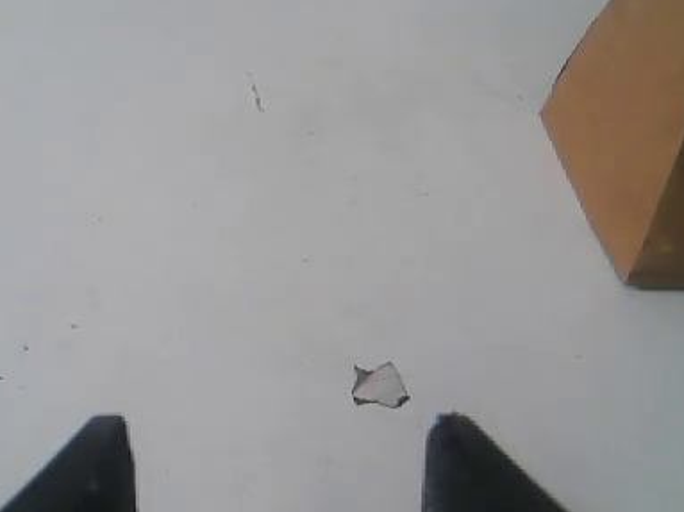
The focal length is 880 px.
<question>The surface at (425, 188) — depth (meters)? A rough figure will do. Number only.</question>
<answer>0.45</answer>
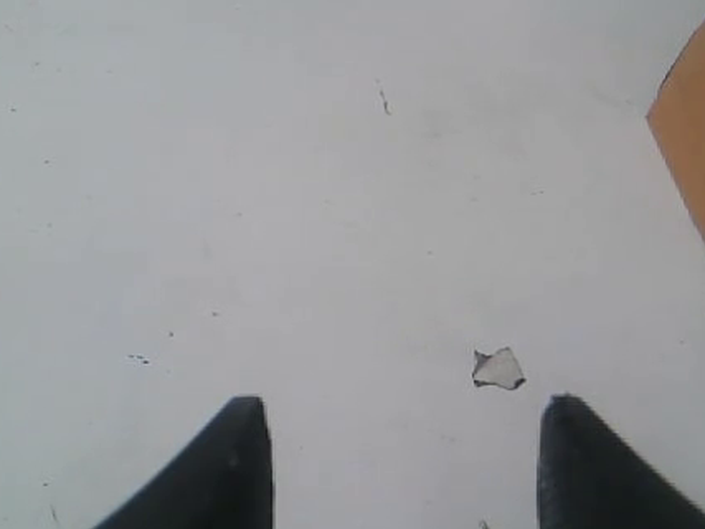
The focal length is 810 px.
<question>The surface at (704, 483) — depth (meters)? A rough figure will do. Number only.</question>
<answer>0.28</answer>
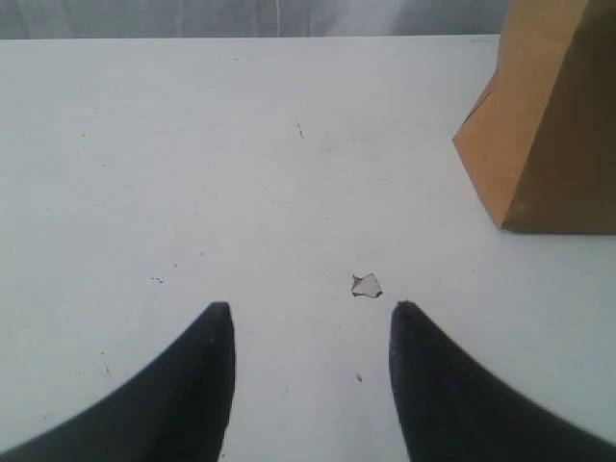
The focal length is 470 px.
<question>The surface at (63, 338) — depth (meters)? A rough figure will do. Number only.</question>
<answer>0.30</answer>
